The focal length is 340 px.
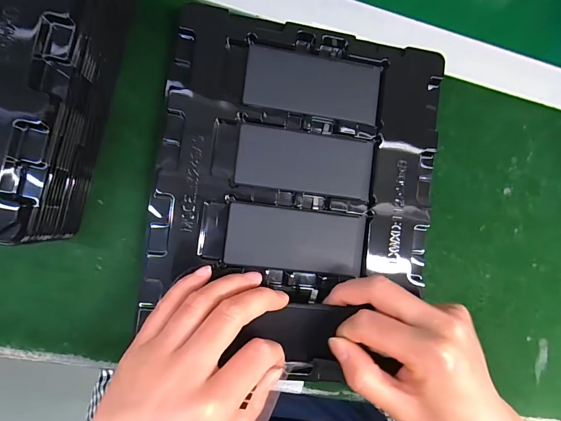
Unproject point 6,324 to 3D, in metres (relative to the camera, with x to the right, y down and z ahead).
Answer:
(-0.200, 0.083, 0.246)

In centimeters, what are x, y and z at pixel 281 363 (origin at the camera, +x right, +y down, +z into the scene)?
(0.1, 10.2, 22.6)

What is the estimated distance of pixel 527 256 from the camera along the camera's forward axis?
318 mm

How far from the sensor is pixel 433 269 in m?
0.30

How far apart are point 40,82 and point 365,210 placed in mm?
233

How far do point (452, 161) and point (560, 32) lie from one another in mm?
248

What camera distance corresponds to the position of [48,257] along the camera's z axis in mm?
253

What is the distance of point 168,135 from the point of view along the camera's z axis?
0.26 metres

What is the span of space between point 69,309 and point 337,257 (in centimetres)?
20.9

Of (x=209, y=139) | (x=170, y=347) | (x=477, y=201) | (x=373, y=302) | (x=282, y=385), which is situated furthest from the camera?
(x=477, y=201)

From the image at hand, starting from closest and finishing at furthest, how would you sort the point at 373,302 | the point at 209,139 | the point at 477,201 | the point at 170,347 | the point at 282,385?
the point at 170,347, the point at 373,302, the point at 209,139, the point at 282,385, the point at 477,201

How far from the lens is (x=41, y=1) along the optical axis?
0.19m

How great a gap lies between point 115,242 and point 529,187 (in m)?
0.37

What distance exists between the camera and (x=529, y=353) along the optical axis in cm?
31.7

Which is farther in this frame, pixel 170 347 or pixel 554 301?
pixel 554 301

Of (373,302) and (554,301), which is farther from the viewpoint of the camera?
(554,301)

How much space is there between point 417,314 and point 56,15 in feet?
0.90

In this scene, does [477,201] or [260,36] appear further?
[477,201]

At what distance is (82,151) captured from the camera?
0.23 m

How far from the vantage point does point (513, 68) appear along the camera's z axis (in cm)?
32.0

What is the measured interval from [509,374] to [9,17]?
0.46 meters

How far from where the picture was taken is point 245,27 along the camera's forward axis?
258 mm

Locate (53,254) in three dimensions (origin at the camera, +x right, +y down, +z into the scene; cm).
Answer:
(-17.1, 3.3, 25.4)
